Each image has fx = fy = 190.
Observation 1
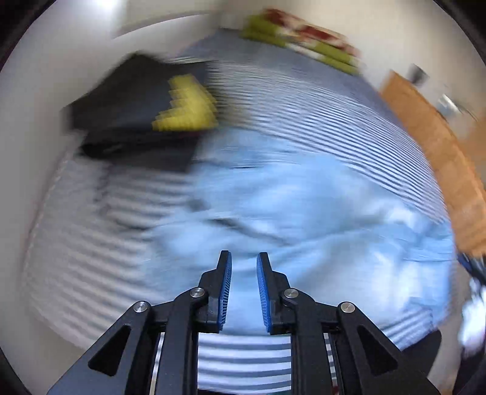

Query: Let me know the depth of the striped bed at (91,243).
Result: The striped bed at (91,243) is at a depth of 8.2 inches.
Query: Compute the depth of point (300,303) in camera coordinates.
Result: The camera is separated from point (300,303) by 2.6 inches.
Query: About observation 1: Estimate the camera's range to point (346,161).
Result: The camera depth at point (346,161) is 15.1 inches.
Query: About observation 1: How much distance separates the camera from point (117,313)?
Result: Point (117,313) sits 6.9 inches from the camera.
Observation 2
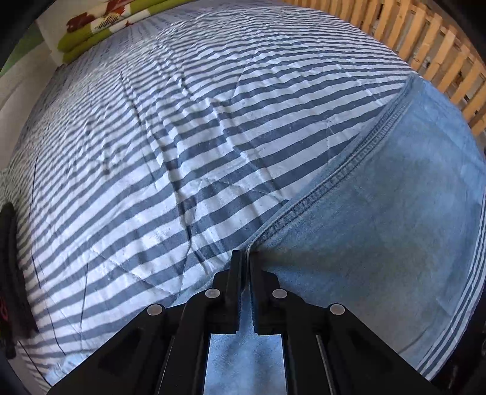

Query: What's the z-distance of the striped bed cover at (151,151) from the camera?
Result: The striped bed cover at (151,151) lies at roughly 6.4 inches from the camera.
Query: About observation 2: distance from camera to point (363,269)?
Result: From where the picture was taken, point (363,269) is about 4.5 inches away.
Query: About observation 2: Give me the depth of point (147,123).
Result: Point (147,123) has a depth from the camera of 6.9 inches.
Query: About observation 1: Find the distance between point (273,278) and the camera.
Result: Measured from the camera, point (273,278) is 3.3 inches away.
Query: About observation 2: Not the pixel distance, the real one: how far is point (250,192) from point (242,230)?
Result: A straight line from point (250,192) to point (242,230) would be 1.2 inches long.
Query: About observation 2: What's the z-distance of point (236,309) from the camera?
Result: The distance from the camera to point (236,309) comes out to 2.7 inches.
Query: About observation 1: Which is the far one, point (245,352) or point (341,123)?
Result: Comparing how far point (245,352) and point (341,123) are from the camera, the farther is point (341,123).
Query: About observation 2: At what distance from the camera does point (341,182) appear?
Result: The depth of point (341,182) is 5.2 inches.
